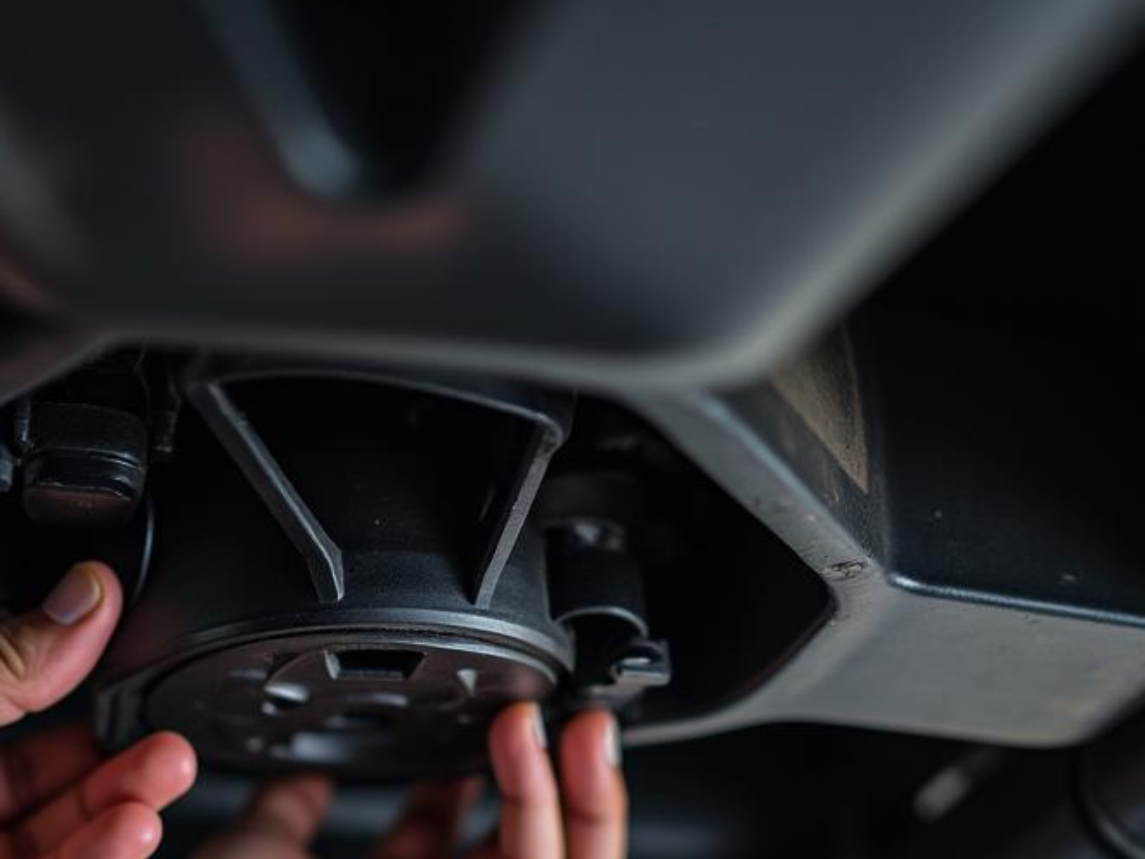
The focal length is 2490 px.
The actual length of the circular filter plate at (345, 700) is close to 103 mm.
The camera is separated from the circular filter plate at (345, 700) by 623 mm.
